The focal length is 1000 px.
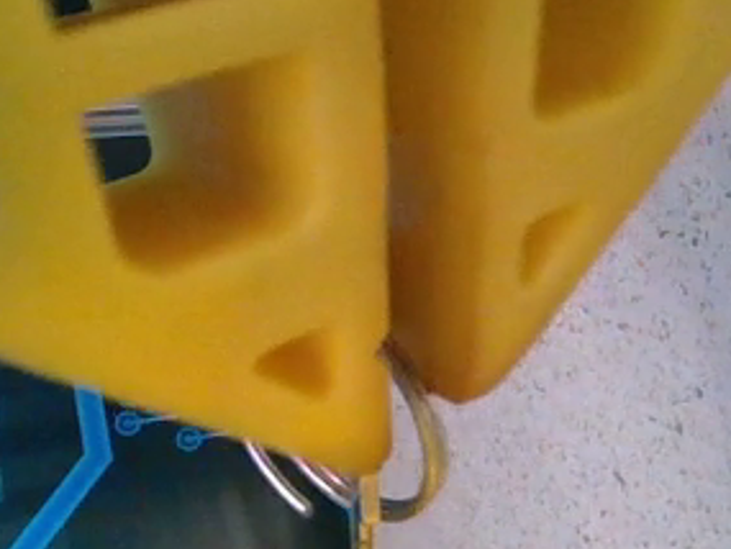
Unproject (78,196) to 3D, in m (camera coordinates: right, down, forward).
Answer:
(-0.012, -0.003, 0.042)

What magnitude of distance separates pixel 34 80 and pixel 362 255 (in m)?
0.022

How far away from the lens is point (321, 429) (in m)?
0.062

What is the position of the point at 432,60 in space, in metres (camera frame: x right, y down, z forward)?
(0.004, -0.011, 0.053)

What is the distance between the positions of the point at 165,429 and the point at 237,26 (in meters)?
0.678

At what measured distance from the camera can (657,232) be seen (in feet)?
1.144

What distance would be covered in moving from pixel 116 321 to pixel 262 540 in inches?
25.85

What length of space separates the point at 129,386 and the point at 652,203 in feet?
1.055

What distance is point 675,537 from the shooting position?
0.356 m

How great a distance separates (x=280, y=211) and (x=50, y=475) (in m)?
0.654

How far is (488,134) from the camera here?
5.5cm

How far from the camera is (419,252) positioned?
0.064 metres

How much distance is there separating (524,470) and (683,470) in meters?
0.109

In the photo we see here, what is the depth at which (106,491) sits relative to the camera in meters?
0.662

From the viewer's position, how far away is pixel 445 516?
0.527m

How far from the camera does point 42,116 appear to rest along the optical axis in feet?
0.127

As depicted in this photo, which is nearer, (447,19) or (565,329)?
(447,19)

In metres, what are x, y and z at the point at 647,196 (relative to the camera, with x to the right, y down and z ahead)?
(0.099, -0.028, 0.351)

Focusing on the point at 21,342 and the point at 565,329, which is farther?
the point at 565,329

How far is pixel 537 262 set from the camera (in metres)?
0.064
